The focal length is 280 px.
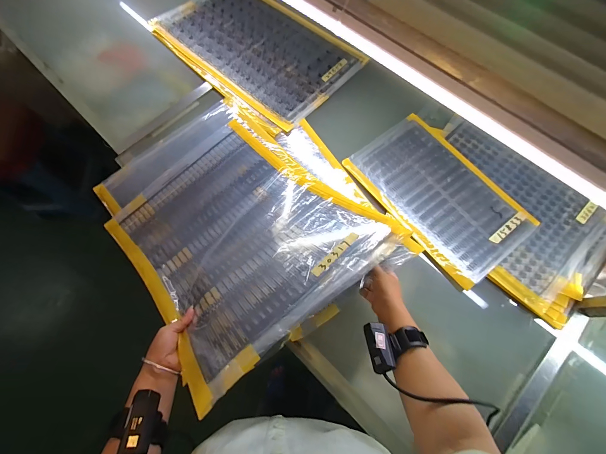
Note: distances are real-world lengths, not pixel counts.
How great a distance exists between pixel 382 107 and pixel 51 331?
1615 mm

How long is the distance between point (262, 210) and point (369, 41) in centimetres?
40.4

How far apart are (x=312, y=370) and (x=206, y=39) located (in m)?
1.021

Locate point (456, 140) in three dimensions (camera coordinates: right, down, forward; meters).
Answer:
(0.407, -0.231, 0.741)

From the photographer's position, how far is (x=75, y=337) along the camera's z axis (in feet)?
4.181

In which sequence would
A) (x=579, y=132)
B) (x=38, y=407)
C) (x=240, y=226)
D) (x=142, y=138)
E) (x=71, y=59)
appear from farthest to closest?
(x=38, y=407), (x=71, y=59), (x=142, y=138), (x=240, y=226), (x=579, y=132)

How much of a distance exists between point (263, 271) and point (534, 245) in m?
0.628

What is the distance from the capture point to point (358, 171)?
28.53 inches

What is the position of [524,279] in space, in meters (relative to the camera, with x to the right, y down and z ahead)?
(0.501, 0.118, 0.633)

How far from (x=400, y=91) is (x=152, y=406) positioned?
2.972 ft

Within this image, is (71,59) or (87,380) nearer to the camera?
(71,59)

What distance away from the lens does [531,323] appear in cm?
59.6

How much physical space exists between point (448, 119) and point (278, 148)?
18.71 inches

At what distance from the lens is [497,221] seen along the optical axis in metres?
0.668

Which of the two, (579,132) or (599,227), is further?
(599,227)

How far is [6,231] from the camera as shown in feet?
4.640

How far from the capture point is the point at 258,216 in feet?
2.132

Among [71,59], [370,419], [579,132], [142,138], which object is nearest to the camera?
[579,132]

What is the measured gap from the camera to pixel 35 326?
1199 millimetres

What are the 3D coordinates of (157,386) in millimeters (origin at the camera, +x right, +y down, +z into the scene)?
(-223, 245, 426)

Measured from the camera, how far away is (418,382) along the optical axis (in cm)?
41.5

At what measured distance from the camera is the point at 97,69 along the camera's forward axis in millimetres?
879

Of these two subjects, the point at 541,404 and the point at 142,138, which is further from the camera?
the point at 142,138
